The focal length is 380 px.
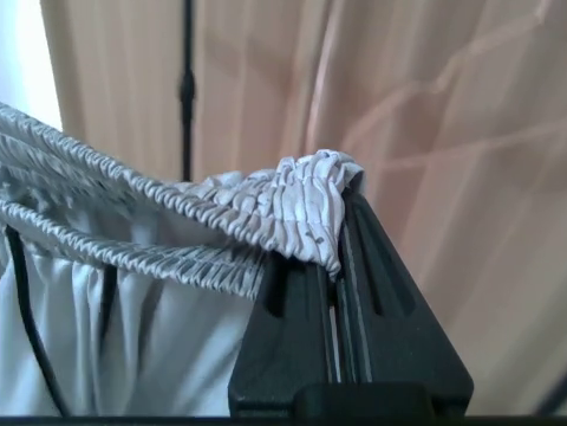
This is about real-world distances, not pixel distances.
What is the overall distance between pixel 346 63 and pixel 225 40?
288 millimetres

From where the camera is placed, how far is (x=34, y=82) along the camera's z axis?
134.5 centimetres

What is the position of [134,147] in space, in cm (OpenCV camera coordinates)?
(-45.7, -20.1, 118.4)

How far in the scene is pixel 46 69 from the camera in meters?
1.273

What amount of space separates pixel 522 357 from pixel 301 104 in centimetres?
71.8

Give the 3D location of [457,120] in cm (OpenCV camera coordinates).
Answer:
(31.2, -16.6, 67.4)

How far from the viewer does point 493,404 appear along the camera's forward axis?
34.82 inches

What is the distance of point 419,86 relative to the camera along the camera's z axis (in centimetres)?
67.6

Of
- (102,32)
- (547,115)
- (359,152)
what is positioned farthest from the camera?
(102,32)

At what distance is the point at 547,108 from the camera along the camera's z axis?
594mm

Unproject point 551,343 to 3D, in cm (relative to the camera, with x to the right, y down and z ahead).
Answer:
(54.1, 26.4, 75.0)

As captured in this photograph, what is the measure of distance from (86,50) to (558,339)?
1.376 metres

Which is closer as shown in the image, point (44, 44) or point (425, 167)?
point (425, 167)

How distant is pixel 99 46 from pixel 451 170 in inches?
38.91

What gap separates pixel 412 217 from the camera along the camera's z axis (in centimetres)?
80.4

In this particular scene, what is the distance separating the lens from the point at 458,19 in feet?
1.984

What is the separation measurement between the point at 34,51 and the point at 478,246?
1441mm

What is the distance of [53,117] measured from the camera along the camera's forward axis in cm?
137.5

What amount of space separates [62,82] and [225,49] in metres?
0.706

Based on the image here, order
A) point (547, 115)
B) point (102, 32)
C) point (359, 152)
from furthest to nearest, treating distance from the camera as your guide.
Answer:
point (102, 32) → point (359, 152) → point (547, 115)

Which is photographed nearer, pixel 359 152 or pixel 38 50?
pixel 359 152

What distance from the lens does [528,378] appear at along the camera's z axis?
80.8cm

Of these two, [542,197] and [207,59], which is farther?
[207,59]
